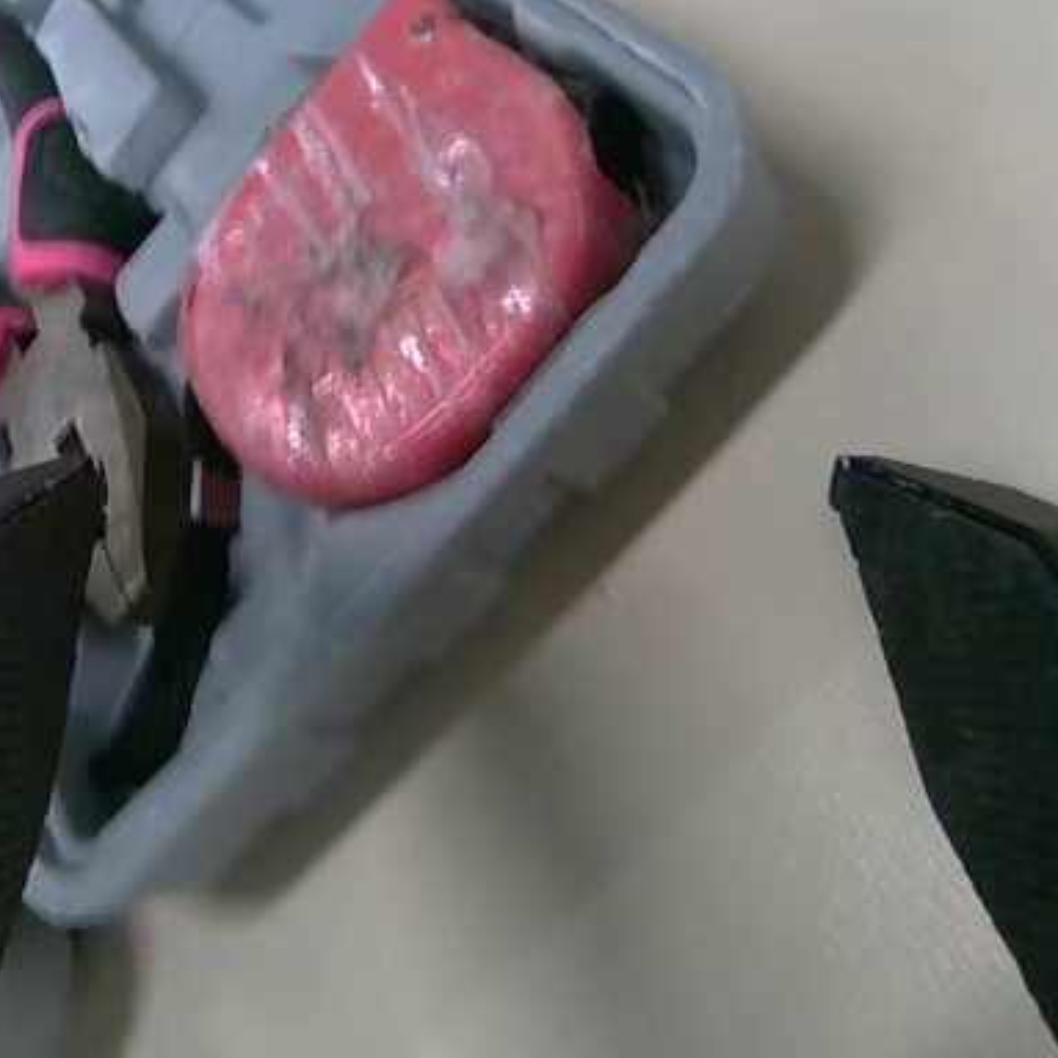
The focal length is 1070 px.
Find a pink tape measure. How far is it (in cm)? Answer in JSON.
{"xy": [390, 299], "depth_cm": 12.1}
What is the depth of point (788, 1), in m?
0.13
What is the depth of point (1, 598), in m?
0.08
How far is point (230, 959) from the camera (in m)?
0.13
